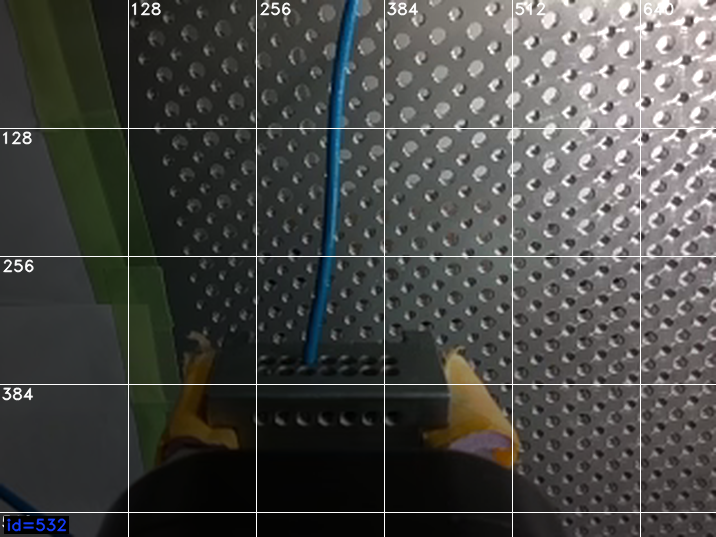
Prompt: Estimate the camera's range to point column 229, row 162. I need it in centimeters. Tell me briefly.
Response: That's 41.5 cm.

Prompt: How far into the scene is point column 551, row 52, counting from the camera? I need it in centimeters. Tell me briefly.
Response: The depth is 38.5 cm.

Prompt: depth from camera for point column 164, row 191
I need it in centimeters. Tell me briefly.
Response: Looks like 42.4 cm.

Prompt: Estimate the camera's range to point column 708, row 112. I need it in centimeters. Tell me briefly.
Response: Somewhere near 39.4 cm.

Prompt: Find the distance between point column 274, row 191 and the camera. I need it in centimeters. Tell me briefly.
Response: Its depth is about 42.0 cm.

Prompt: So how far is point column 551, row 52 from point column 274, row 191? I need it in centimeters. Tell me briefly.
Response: Close to 17.8 cm.

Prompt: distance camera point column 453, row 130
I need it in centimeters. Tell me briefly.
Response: Depth: 40.2 cm.

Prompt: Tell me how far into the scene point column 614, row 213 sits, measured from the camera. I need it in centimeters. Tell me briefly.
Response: It's about 41.7 cm away.

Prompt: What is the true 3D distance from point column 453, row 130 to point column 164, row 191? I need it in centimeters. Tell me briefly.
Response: approx 18.3 cm

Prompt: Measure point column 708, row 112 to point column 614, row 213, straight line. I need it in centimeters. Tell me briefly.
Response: Straight line: 7.2 cm.

